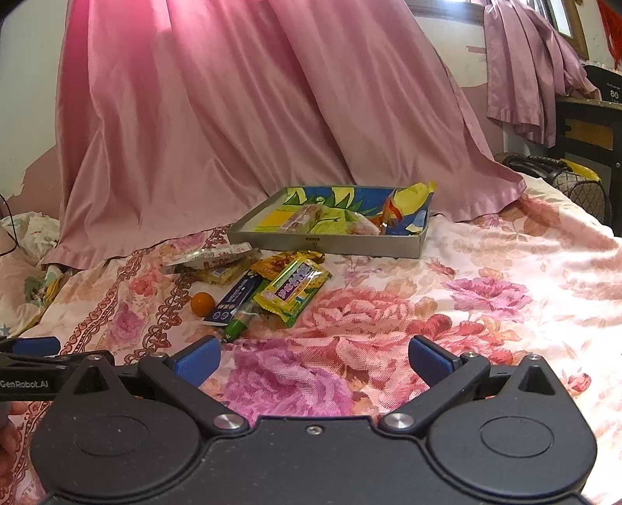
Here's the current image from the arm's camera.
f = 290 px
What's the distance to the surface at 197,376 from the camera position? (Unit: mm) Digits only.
102
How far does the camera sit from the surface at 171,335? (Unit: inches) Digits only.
13.2
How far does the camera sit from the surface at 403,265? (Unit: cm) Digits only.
39.1
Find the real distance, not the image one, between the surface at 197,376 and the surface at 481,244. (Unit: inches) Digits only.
17.2
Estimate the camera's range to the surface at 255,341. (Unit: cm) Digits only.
31.2
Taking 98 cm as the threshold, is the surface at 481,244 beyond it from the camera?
no
